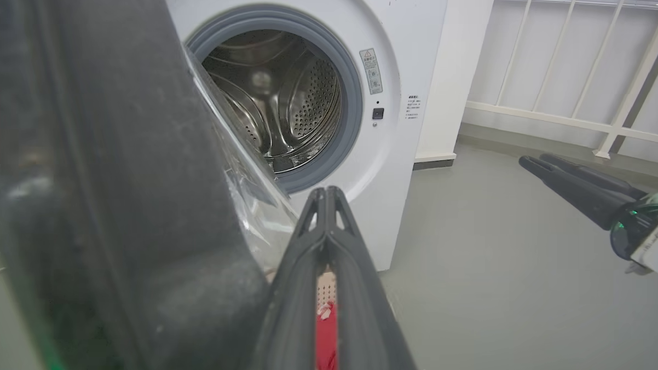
Which is further off, pixel x=621, y=37 or pixel x=409, y=39?
pixel x=621, y=37
How far into the scene is the grey sticker at x=370, y=71, counting from the camera? Round it.
49 cm
Figure out whether pixel x=379, y=46 or pixel x=560, y=231 is nearer the camera.
pixel x=379, y=46
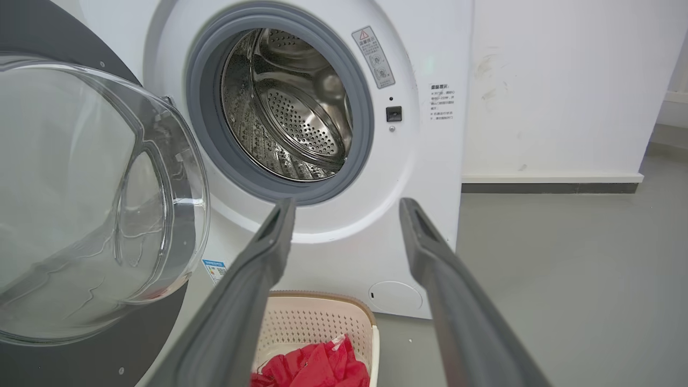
Which is further off, pixel x=488, y=181 or pixel x=387, y=160?
pixel x=488, y=181
How far into the scene is pixel x=399, y=166, counting from the camera? Round it.
43 cm
Figure out whether pixel x=336, y=268 or pixel x=501, y=95 is nearer the camera.
pixel x=336, y=268
